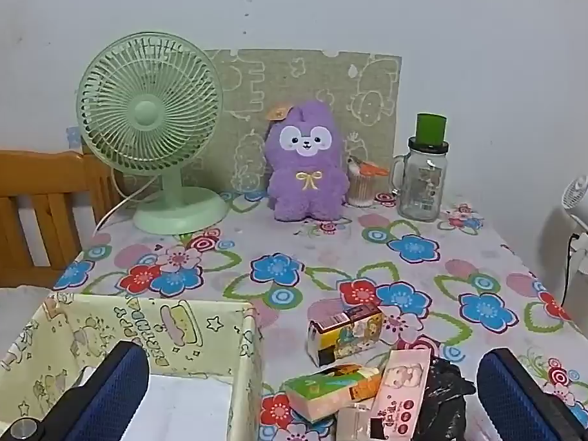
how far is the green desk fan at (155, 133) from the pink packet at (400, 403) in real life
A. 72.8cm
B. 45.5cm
B. 45.5cm
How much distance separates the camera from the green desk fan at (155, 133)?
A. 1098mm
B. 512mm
B. 512mm
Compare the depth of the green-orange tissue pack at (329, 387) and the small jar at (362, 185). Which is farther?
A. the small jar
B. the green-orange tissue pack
A. the small jar
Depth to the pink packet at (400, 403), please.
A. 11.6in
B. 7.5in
A. 11.6in
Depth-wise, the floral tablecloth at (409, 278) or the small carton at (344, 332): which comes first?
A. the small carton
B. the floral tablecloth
A. the small carton
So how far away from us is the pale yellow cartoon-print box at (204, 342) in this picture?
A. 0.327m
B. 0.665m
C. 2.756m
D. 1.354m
A. 0.327m
